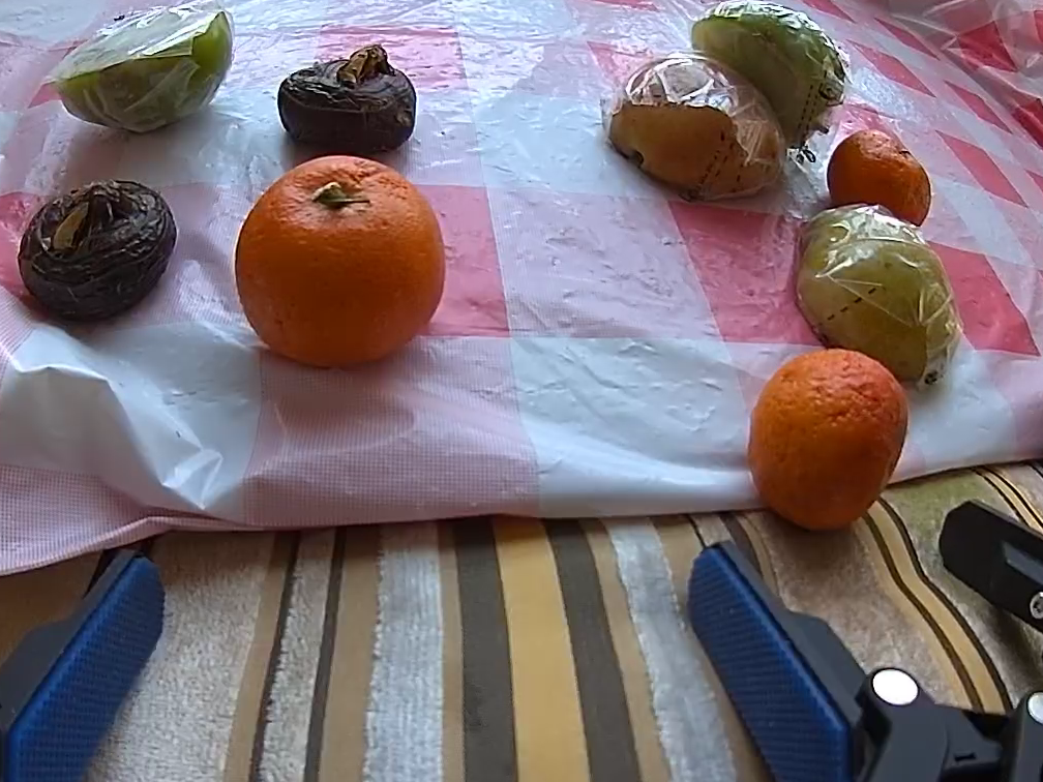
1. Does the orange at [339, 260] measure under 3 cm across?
no
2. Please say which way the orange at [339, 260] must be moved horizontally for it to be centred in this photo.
right
